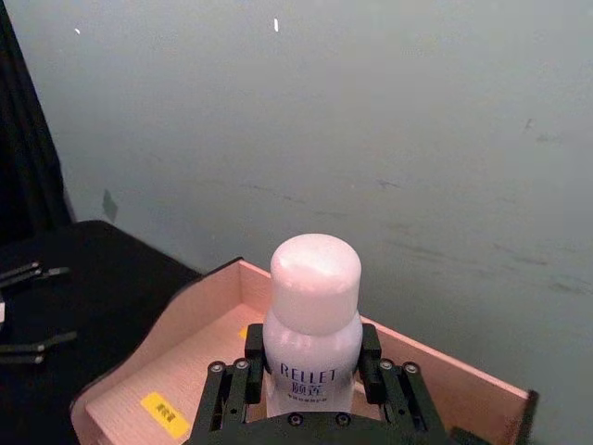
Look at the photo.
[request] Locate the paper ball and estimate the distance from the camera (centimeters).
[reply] Paper ball not found
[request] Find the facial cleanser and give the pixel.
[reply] [313, 345]
